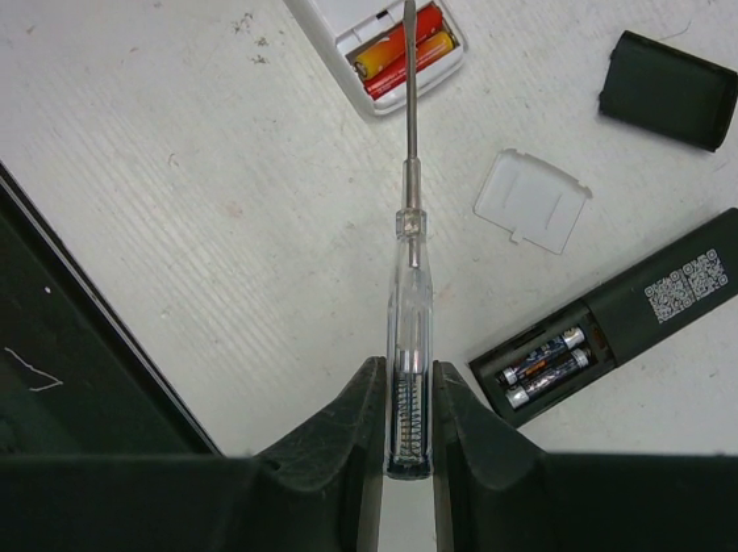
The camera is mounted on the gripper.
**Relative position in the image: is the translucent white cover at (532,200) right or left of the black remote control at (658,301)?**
left

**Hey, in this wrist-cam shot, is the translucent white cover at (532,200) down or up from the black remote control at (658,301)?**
up

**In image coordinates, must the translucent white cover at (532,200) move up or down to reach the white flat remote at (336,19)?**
up

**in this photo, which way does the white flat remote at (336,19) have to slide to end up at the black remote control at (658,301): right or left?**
right

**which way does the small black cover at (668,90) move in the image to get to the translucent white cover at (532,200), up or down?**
down

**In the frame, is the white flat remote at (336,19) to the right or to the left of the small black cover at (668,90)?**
left

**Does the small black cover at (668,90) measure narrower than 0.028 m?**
nope

